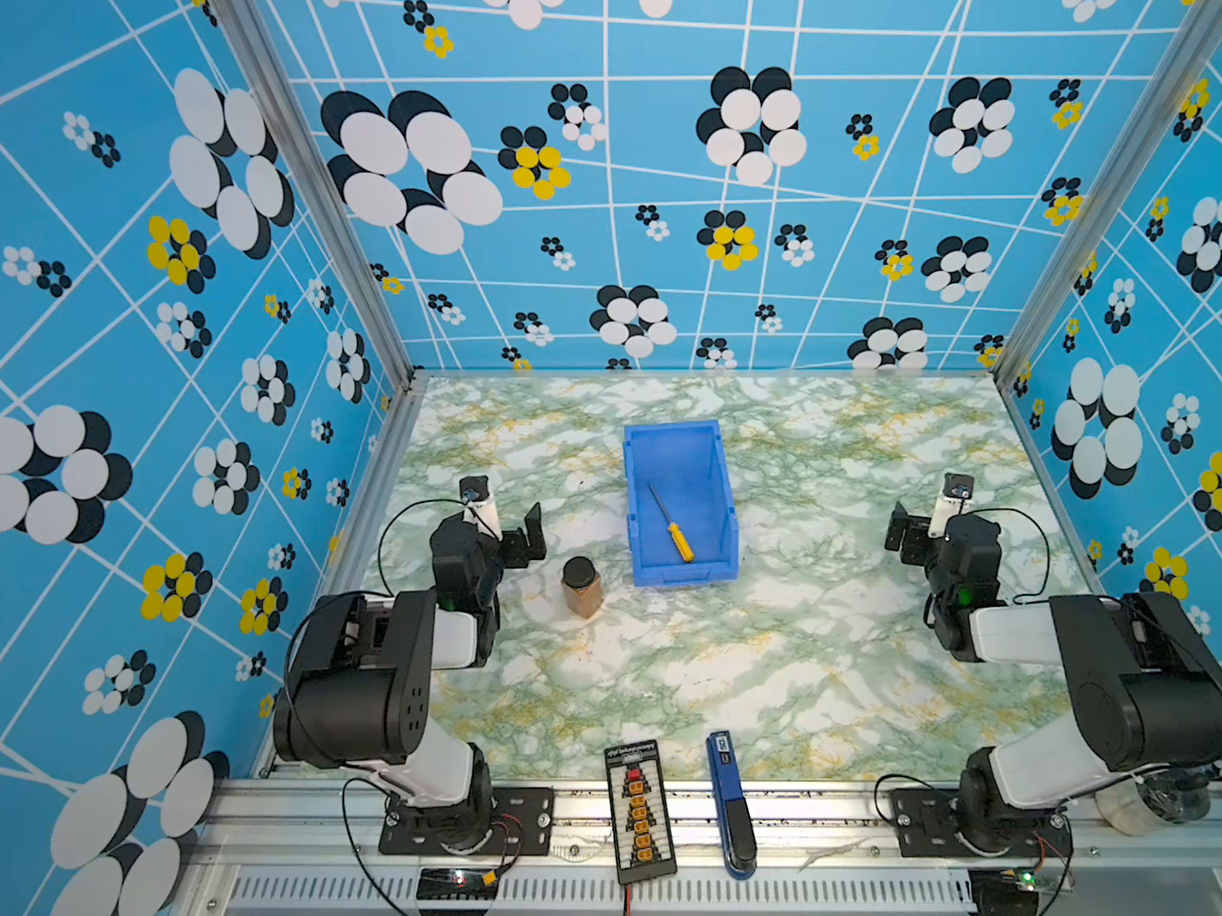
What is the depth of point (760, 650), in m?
0.885
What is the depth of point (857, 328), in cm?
119.1
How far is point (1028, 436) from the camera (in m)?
1.187
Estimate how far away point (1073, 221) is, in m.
1.006
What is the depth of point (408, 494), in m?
1.059
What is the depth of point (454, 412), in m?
1.168
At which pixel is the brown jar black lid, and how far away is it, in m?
(582, 583), 0.847 m
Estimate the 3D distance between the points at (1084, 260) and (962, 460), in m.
0.374
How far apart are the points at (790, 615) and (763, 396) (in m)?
0.435
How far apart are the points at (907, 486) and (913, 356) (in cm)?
30.9
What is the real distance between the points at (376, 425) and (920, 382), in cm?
104.2
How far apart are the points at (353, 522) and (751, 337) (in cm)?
78.9
